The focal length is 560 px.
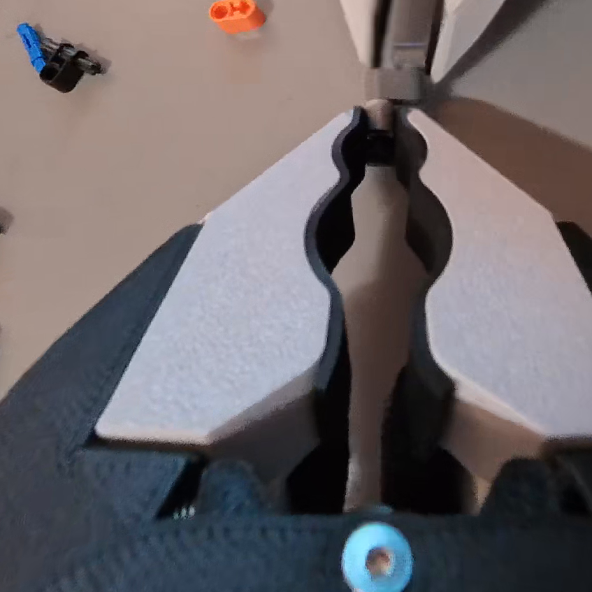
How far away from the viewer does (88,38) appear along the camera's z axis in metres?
0.190

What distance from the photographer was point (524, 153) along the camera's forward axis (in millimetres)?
139

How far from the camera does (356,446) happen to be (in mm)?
154

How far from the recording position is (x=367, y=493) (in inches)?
6.01

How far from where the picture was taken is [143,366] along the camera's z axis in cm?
7.8

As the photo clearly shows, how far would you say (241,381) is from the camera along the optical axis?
75mm
